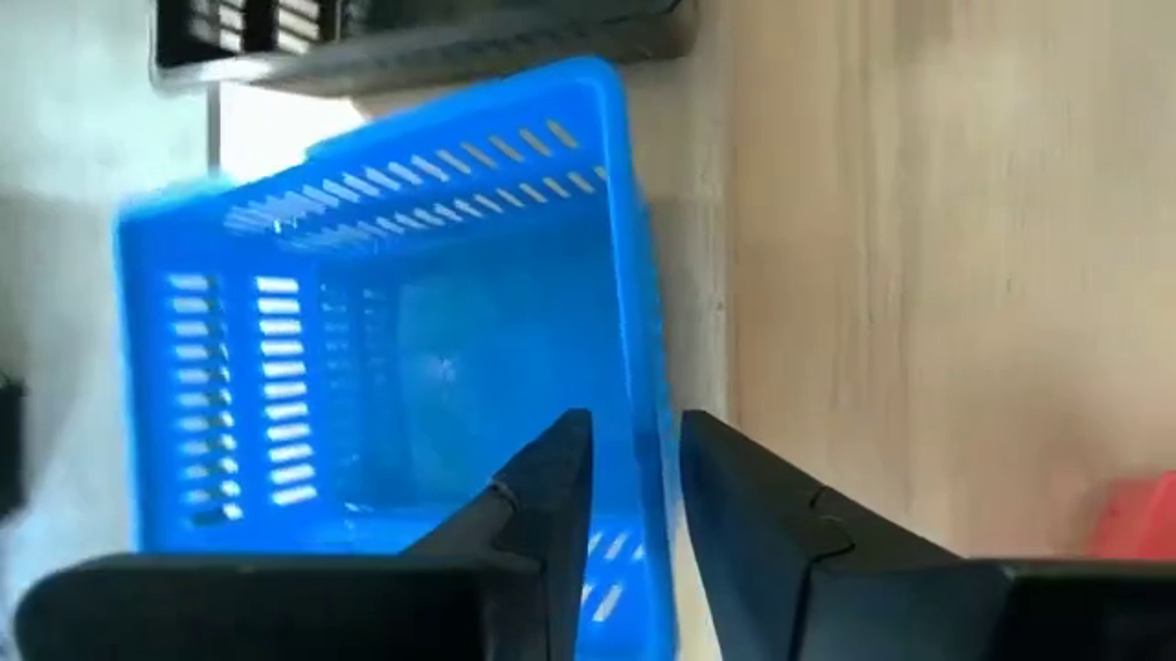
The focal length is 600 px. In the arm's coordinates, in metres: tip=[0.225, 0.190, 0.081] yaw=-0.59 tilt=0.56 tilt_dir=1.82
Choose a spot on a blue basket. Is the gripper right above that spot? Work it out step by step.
Blue basket: at (390, 302)
Where the gripper would land: (647, 439)
Offset right in the picture ≈ -0.130 m
Offset up in the picture ≈ 0.034 m
Picture right, in the arm's axes = (cos(yaw), sin(yaw)) = (cos(-0.59), sin(-0.59)) = (0.831, -0.556)
Picture up, in the arm's axes = (-sin(yaw), cos(yaw)) = (0.556, 0.831)
Move = offset right * picture right + offset up * picture up = -0.130 * (0.831, -0.556) + 0.034 * (0.556, 0.831) = (-0.089, 0.101) m
New position = tip + move = (0.225, 0.190) + (-0.089, 0.101) = (0.136, 0.291) m
Distance to move = sqrt((-0.089)^2 + 0.101^2) = 0.135 m
Lined up (within 0.02 m)? 0.135 >= 0.02, so no
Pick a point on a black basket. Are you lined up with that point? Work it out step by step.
Black basket: at (276, 37)
Where the gripper would land: (647, 439)
Offset right in the picture ≈ -0.141 m
Offset up in the picture ≈ 0.121 m
Picture right, in the arm's axes = (cos(yaw), sin(yaw)) = (cos(-0.59), sin(-0.59)) = (0.831, -0.556)
Picture up, in the arm's axes = (-sin(yaw), cos(yaw)) = (0.556, 0.831)
Move = offset right * picture right + offset up * picture up = -0.141 * (0.831, -0.556) + 0.121 * (0.556, 0.831) = (-0.050, 0.179) m
New position = tip + move = (0.225, 0.190) + (-0.050, 0.179) = (0.175, 0.369) m
Distance to move = sqrt((-0.050)^2 + 0.179^2) = 0.186 m
Lined up (within 0.02 m)? 0.186 >= 0.02, so no
